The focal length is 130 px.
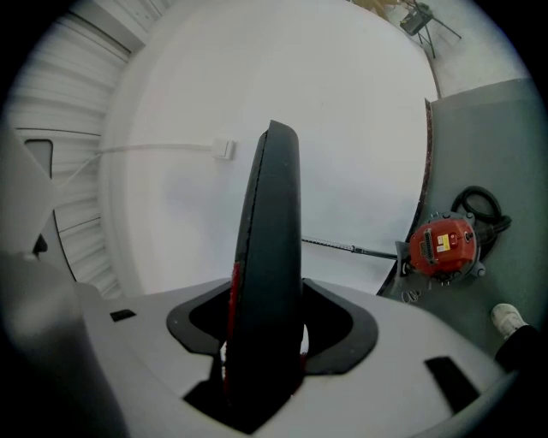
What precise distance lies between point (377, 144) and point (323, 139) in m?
0.332

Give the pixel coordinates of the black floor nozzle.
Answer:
(271, 221)

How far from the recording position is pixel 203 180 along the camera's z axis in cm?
59.6

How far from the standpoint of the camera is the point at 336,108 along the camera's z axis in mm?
502

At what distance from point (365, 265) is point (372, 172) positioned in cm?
58.6

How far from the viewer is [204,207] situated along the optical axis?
2.073ft

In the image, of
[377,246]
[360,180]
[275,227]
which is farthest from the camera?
[377,246]

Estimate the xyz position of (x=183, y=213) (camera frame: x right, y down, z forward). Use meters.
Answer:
(-0.504, -0.031, 0.639)

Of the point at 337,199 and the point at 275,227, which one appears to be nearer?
the point at 275,227

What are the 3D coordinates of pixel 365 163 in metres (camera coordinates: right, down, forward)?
(0.484, -0.293, 0.573)

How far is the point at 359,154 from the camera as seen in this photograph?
0.562 metres

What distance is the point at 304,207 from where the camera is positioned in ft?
2.075

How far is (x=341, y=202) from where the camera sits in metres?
0.626

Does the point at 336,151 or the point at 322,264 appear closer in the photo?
the point at 336,151

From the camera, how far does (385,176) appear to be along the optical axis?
23.13 inches

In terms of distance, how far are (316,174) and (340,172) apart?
0.129m

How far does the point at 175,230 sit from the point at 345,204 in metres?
0.980

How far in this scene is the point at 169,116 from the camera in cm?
49.1
